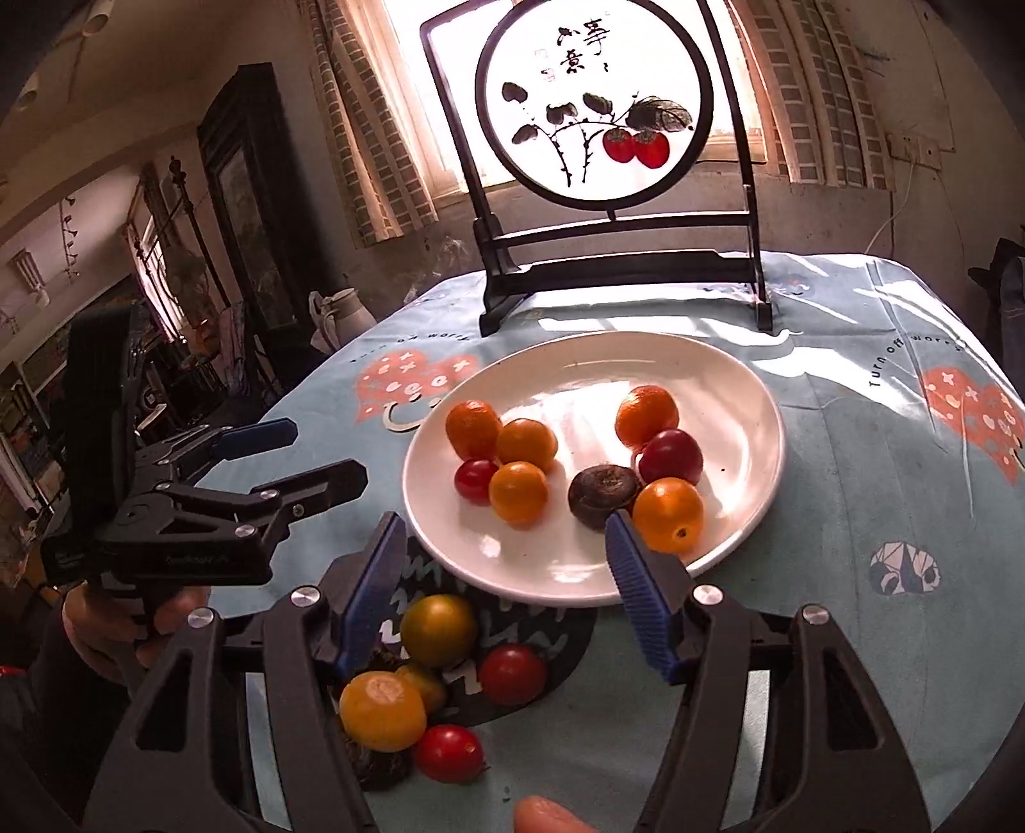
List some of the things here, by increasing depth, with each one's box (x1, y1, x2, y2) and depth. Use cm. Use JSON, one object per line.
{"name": "orange fruit", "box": [339, 672, 427, 752], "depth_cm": 11.8}
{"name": "red cherry tomato", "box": [478, 644, 547, 706], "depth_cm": 14.5}
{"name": "orange fruit", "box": [632, 477, 704, 554], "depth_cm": 17.0}
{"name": "red cherry tomato", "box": [637, 429, 703, 486], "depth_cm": 19.9}
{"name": "dark brown mushroom", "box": [568, 464, 642, 531], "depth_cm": 20.8}
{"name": "orange fruit", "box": [489, 461, 548, 526], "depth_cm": 21.9}
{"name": "orange fruit", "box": [615, 385, 679, 451], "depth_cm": 22.7}
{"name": "orange fruit", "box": [496, 418, 558, 472], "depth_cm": 24.7}
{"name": "red cherry tomato", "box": [454, 459, 498, 505], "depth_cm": 24.7}
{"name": "orange fruit", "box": [445, 400, 502, 460], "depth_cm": 26.6}
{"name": "white oval plate", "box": [402, 331, 785, 607], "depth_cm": 33.6}
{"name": "patterned curtain", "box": [296, 0, 437, 246], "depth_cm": 106.3}
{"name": "dark wooden mirror", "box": [197, 63, 331, 389], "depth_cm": 124.8}

